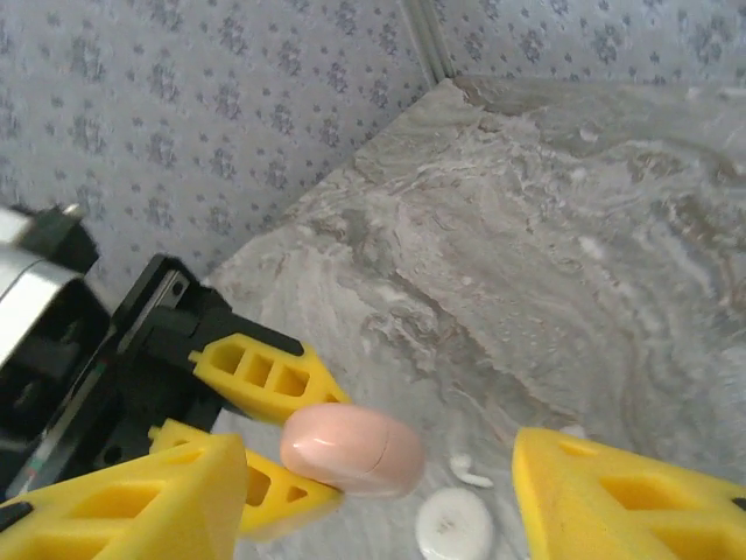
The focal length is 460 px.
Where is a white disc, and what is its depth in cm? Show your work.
Pixel: (455, 526)
Edge pixels: (415, 523), (492, 523)
Span in the image = 492 − 415 = 77 px
True span ≈ 4.8 cm
Distance = focal length × true span / span in the image = 460 × 4.8 / 77 = 28.7 cm
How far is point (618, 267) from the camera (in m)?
0.380
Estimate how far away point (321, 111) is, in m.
0.736
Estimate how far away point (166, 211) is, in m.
0.653
